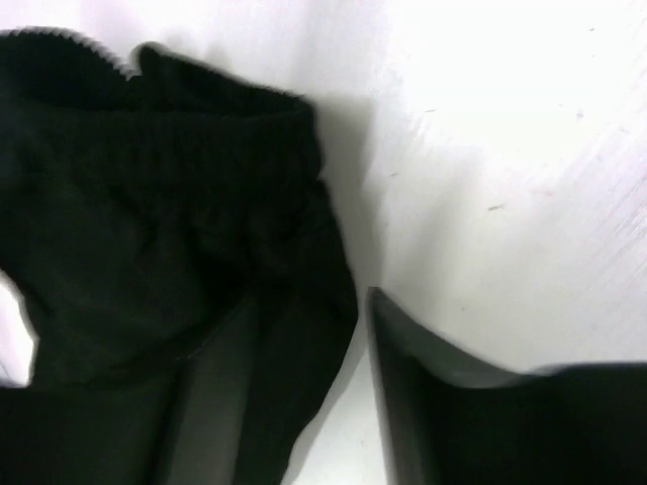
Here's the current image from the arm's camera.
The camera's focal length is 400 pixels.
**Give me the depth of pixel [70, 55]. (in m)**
It's about 0.146 m away.

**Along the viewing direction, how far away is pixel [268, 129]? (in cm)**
I'd say 12.8 cm.

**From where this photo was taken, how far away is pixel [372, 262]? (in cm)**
Its depth is about 17.9 cm.

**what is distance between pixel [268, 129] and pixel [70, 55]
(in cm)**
roughly 8.5 cm

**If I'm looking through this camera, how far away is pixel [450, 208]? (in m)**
The camera is 0.154 m from pixel [450, 208].

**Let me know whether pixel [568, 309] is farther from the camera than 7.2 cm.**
Yes.

